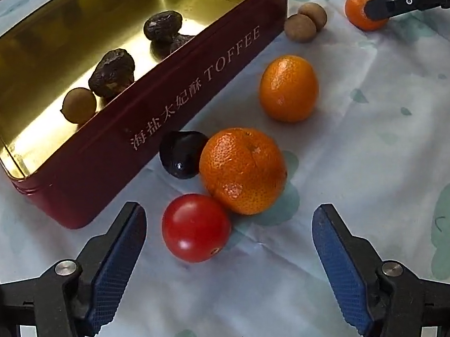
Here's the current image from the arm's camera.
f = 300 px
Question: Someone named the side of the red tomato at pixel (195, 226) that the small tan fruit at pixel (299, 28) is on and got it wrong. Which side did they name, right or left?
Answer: Left.

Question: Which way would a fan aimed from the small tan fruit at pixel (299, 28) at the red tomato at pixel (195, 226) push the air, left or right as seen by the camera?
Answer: Left.

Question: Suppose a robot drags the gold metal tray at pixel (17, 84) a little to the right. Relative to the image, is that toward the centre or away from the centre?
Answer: Toward the centre.

